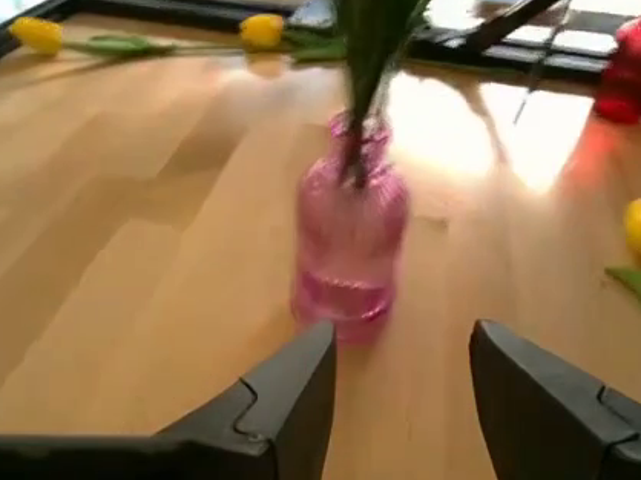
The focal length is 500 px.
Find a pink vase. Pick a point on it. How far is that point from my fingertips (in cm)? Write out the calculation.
Where the fingertips would meet: at (394, 349), depth ~ 11.0 cm
Pink vase: at (351, 220), depth ~ 24.9 cm
Ahead = object depth - fingertip depth = 24.9 - 11.0 = 13.9 cm
Right of the fingertips ~ -0.8 cm
Down from the fingertips ~ -4.0 cm
Total distance = sqrt(ahead**2 + right**2 + down**2) = sqrt(13.9**2 + (-0.8)**2 + (-4.0)**2) = 14.5 cm
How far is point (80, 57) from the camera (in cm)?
55.3
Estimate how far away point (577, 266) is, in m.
0.370
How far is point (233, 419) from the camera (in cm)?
6.4
